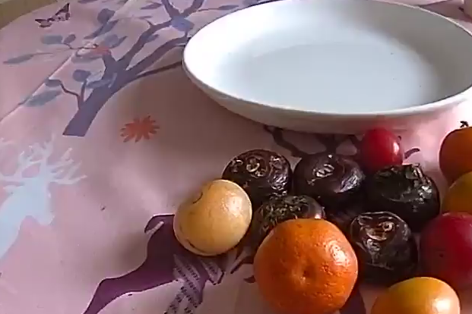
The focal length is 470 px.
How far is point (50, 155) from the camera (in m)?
0.34
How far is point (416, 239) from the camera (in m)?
0.25
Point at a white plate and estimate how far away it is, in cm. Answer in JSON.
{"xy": [307, 63], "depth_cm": 40.5}
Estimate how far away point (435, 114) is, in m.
0.29
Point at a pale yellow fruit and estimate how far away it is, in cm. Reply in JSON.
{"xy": [214, 221], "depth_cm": 23.5}
